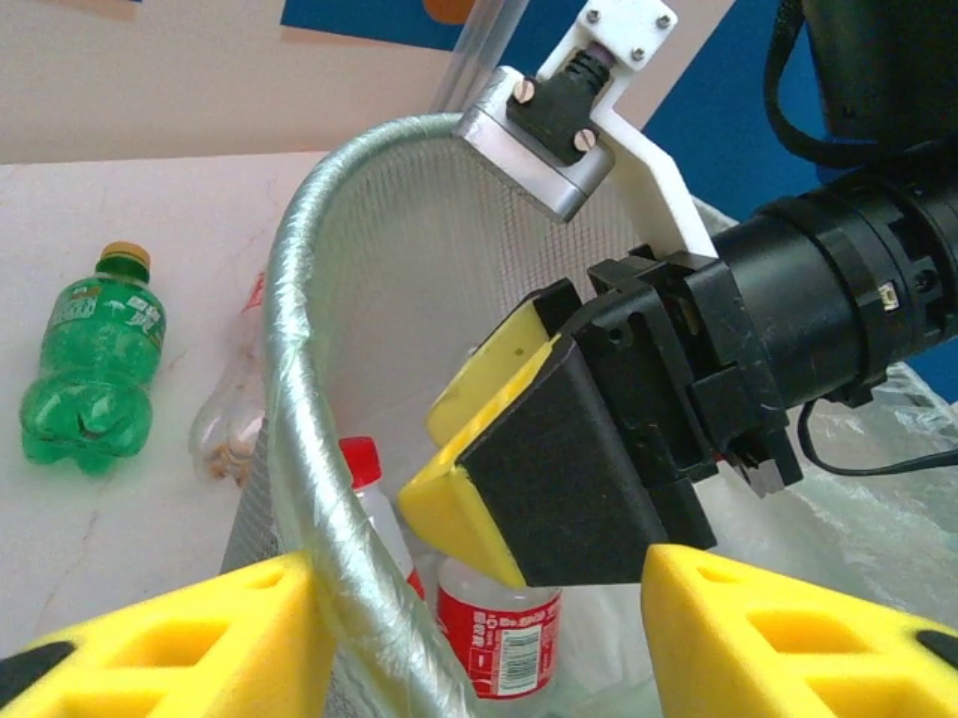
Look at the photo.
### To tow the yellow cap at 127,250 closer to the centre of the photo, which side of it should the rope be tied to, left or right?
right

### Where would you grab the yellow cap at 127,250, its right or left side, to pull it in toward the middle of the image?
right

